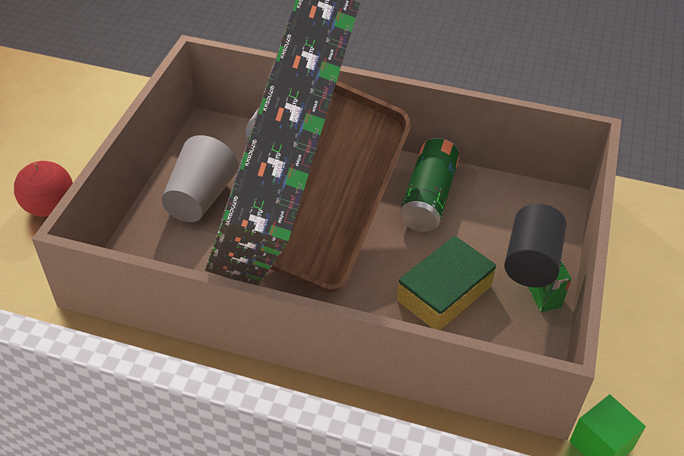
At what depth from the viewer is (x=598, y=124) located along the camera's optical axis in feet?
3.50

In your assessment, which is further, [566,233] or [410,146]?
[410,146]

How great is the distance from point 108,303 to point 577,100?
1.90 metres

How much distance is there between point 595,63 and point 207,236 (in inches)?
75.68

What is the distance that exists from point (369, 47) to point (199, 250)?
5.765ft

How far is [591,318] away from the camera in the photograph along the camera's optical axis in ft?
2.80

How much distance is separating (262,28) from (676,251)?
193.1cm

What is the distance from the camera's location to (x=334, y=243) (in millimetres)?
1028

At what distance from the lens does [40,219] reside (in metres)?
1.09

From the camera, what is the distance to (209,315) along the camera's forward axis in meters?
0.92

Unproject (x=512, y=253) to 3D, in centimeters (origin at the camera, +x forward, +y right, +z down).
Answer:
(92.5, 18.7, 2.8)

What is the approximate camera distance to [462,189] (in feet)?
3.75

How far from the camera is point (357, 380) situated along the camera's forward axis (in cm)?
92.6

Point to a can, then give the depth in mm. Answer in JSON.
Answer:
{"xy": [429, 185], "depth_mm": 1071}

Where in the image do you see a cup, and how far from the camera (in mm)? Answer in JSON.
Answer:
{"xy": [199, 177], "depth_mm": 1053}

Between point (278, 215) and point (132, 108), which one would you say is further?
point (132, 108)

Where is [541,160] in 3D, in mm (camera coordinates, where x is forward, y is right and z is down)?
(1136, 268, -91)

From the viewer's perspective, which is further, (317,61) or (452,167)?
(452,167)

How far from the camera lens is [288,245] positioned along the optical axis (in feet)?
3.35
